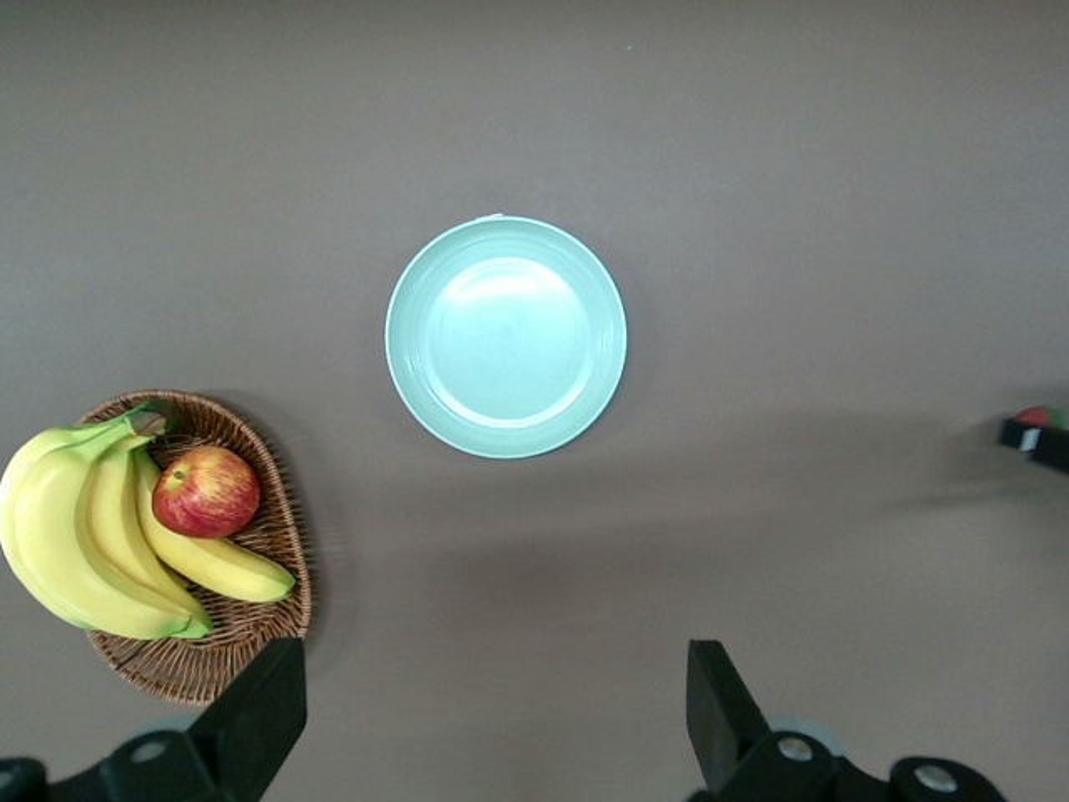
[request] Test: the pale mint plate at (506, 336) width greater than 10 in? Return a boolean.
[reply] False
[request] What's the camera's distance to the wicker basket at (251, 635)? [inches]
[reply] 22.8 in.
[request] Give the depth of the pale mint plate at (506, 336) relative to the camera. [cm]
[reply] 54.7 cm.
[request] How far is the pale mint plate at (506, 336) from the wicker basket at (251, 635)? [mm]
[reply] 354 mm.
